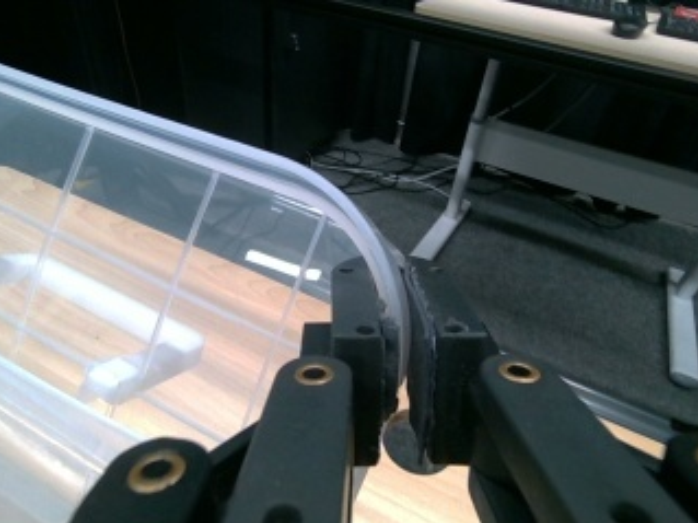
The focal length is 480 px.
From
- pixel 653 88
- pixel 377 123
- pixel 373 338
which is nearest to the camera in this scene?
pixel 373 338

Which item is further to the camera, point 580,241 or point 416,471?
point 580,241

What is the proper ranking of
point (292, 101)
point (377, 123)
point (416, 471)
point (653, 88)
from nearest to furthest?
point (416, 471) → point (653, 88) → point (292, 101) → point (377, 123)

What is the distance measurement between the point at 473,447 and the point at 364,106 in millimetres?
2057

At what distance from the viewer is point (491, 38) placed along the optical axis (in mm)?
872

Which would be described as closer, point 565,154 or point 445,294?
point 445,294

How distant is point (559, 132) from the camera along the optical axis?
166.8 cm

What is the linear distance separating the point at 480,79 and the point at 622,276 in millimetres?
866

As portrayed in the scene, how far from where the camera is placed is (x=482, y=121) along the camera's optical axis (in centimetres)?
147.5

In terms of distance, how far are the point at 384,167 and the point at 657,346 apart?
1143 mm

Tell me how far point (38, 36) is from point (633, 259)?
193.5 cm

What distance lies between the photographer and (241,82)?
1.432 m

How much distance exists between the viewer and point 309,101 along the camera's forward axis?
5.589 feet

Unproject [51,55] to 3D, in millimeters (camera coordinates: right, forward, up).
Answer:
(-798, 1264, 552)

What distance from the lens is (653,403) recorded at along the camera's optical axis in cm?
118.3

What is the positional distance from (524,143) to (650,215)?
0.709 m

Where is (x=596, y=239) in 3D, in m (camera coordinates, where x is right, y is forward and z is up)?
(0.890, 1.708, 0.079)

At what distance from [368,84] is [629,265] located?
3.922ft

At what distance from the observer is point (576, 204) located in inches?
73.82

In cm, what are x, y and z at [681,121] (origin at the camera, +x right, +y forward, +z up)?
(107.5, 153.0, 45.3)

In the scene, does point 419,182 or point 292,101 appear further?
point 419,182

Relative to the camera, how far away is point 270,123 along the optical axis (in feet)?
4.912

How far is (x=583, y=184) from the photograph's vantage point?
57.99 inches
